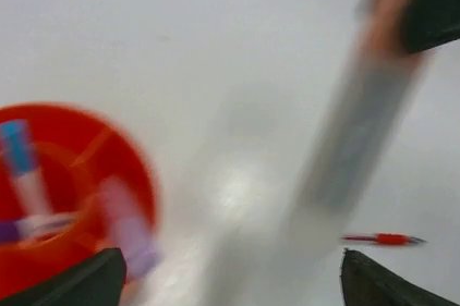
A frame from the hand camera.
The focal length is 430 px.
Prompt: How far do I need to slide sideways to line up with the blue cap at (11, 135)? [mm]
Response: left by 127 mm

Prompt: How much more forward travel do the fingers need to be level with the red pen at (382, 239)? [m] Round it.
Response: 0.16 m

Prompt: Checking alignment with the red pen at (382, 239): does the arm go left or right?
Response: right

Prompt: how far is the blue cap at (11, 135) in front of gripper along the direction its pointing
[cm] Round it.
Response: 11 cm

